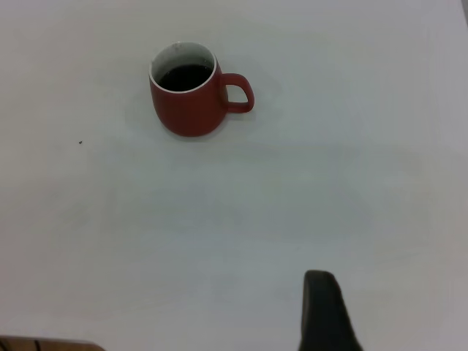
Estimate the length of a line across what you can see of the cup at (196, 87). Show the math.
Actual size ≈ 11.2 cm
Edge pixels: (173, 43), (217, 126)
Apparent size = sqrt((217 - 173)^2 + (126 - 43)^2) = 94 px
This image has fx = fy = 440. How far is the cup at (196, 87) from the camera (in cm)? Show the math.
Depth = focal length * actual size / apparent size = 440 * 11.2 / 94 = 52.4 cm
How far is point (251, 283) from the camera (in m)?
0.476
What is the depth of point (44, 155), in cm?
56.5
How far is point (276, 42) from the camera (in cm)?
64.4
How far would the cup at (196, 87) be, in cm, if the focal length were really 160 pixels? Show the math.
Depth = focal length * actual size / apparent size = 160 * 11.2 / 94 = 19.1 cm
